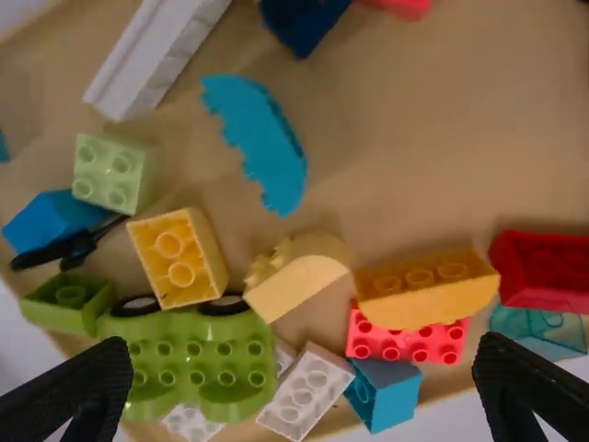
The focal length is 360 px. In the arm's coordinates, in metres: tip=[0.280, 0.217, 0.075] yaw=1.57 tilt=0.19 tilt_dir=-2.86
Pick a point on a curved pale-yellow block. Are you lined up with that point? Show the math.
Curved pale-yellow block: at (296, 273)
Going straight down, the gripper lands at: (311, 259)
Error right in the image ≈ -0.007 m
Error up in the image ≈ -0.007 m
Image right, in the arm's axes = (cos(yaw), sin(yaw)) = (cos(1.57), sin(1.57)) = (0.001, 1.000)
Image up, in the arm's axes = (-sin(yaw), cos(yaw)) = (-1.000, 0.001)
Move = error right · image right + error up · image up = -0.007 · (0.001, 1.000) + (-0.007) · (-1.000, 0.001) = (0.007, -0.007) m
Goal = tip + move = (0.280, 0.217) + (0.007, -0.007) = (0.287, 0.210) m
Length of the move = √(0.007² + (-0.007)²) = 0.010 m
Lined up (within 0.02 m)? 0.010 < 0.02, so yes
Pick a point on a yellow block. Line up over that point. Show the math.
Yellow block: at (179, 258)
Going straight down, the gripper lands at: (311, 259)
Error right in the image ≈ -0.066 m
Error up in the image ≈ -0.005 m
Image right, in the arm's axes = (cos(yaw), sin(yaw)) = (cos(1.57), sin(1.57)) = (0.001, 1.000)
Image up, in the arm's axes = (-sin(yaw), cos(yaw)) = (-1.000, 0.001)
Move = error right · image right + error up · image up = -0.066 · (0.001, 1.000) + (-0.005) · (-1.000, 0.001) = (0.005, -0.066) m
Goal = tip + move = (0.280, 0.217) + (0.005, -0.066) = (0.285, 0.151) m
Length of the move = √(0.005² + (-0.066)²) = 0.066 m
Lined up to begin with (within 0.02 m)? 0.066 ≥ 0.02, so no
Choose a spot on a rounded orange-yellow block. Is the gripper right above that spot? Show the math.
Rounded orange-yellow block: at (424, 288)
Going straight down, the gripper lands at: (311, 259)
Error right in the image ≈ 0.051 m
Error up in the image ≈ -0.015 m
Image right, in the arm's axes = (cos(yaw), sin(yaw)) = (cos(1.57), sin(1.57)) = (0.001, 1.000)
Image up, in the arm's axes = (-sin(yaw), cos(yaw)) = (-1.000, 0.001)
Move = error right · image right + error up · image up = 0.051 · (0.001, 1.000) + (-0.015) · (-1.000, 0.001) = (0.015, 0.051) m
Goal = tip + move = (0.280, 0.217) + (0.015, 0.051) = (0.295, 0.268) m
Length of the move = √(0.015² + 0.051²) = 0.053 m
Lined up (within 0.02 m)? 0.053 ≥ 0.02, so no
